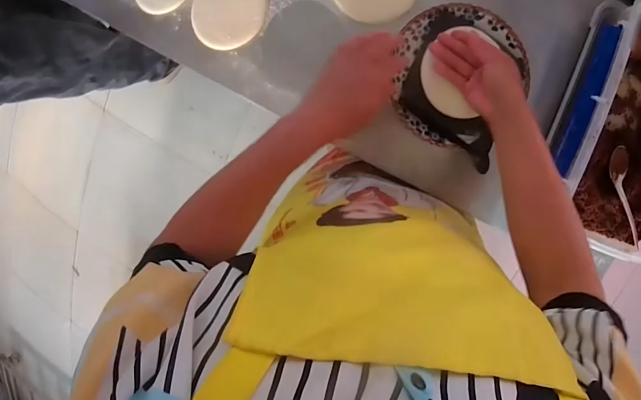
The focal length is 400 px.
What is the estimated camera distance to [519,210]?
1.262 feet

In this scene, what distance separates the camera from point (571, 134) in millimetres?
440

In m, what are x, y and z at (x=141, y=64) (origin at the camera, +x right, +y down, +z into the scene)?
(-0.592, -0.405, 1.111)

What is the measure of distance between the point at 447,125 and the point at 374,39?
17.1cm

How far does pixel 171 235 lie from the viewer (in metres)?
0.375

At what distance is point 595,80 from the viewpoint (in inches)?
16.09

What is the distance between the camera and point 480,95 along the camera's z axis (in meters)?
0.444

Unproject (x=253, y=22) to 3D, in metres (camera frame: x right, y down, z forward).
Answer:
(-0.104, -0.245, 0.512)

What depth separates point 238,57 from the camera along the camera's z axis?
0.529 m

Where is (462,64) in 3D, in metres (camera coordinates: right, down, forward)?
(0.180, -0.176, 0.464)

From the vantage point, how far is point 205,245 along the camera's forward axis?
38.2 cm

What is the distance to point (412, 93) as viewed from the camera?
0.498m

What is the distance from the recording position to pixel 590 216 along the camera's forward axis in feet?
1.571
